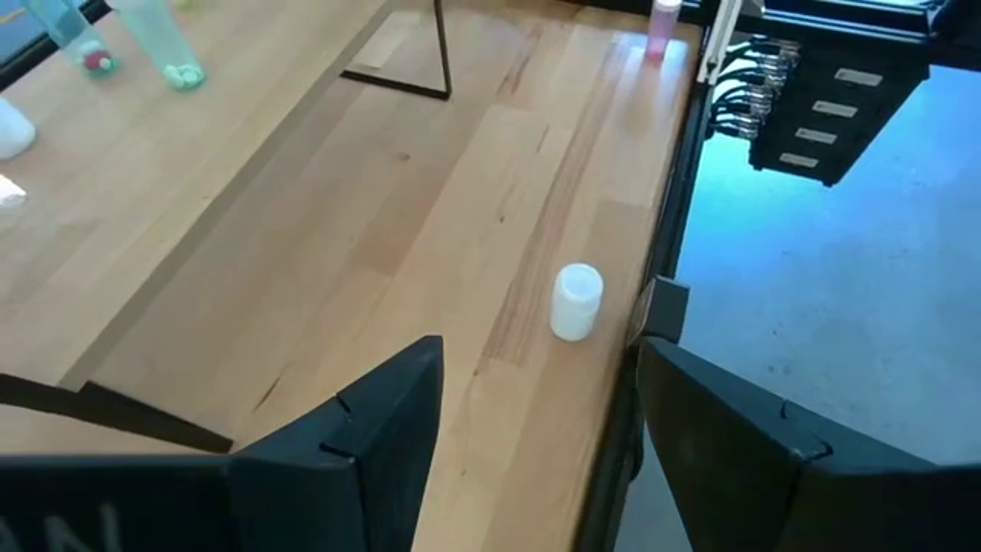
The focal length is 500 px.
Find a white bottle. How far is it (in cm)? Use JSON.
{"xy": [578, 299], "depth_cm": 32.7}
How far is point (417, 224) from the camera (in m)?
0.439
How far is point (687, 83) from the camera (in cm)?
53.3
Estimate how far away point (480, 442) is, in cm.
34.0
